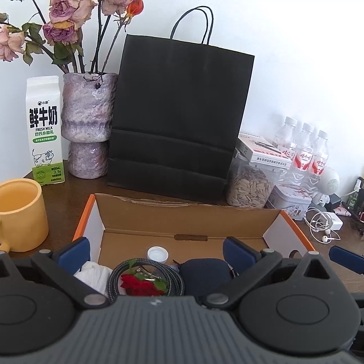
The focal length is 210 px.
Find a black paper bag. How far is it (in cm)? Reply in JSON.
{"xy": [177, 117], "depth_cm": 39.3}
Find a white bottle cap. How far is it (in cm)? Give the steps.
Location: (157, 254)
Edge pixels: (147, 250), (168, 257)
Size in pixels = sqrt((168 - 147)^2 + (257 - 250)^2) = 22 px
Physical size ≈ 3.2 cm
Depth = focal length * physical size / size in pixels = 210 * 3.2 / 22 = 30.5 cm
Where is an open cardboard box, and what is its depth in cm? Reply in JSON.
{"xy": [186, 218], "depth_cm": 32.8}
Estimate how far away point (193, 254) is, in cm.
31.7
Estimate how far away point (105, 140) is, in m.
0.43
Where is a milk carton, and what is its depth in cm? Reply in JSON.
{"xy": [45, 131], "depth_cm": 37.1}
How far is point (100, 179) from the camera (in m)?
0.49
